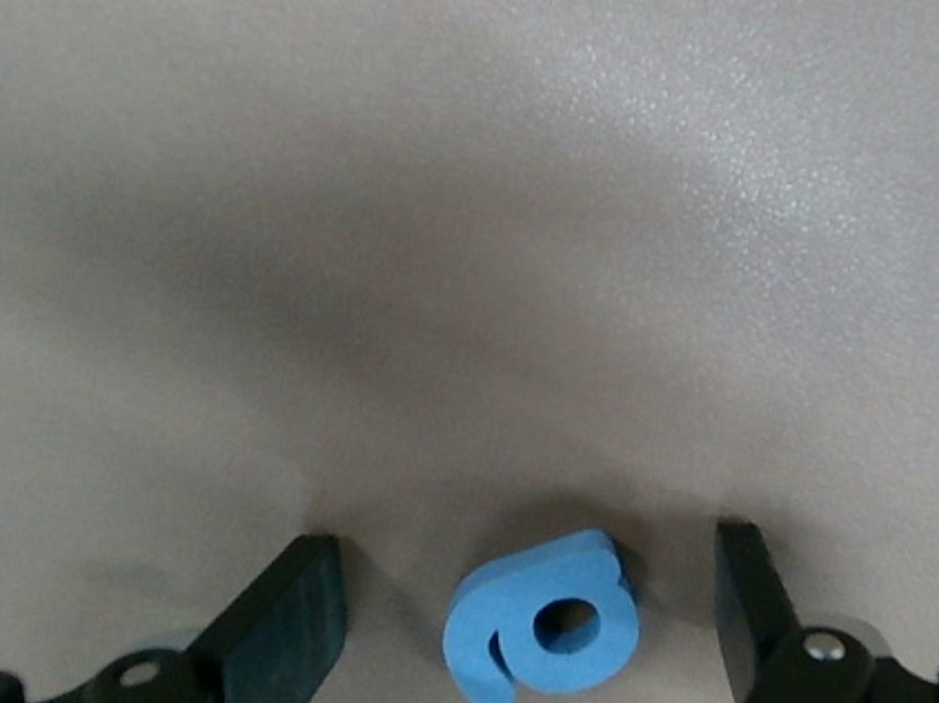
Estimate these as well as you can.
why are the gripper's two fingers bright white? they aren't white, they're black.
What is the fingertip distance to the blue letter at (x=541, y=626) (mm)? 21 mm
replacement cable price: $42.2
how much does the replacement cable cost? $42.2
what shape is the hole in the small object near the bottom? round
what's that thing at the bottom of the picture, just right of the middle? it's a chunky blue piece that looks like a curvy letter or number.
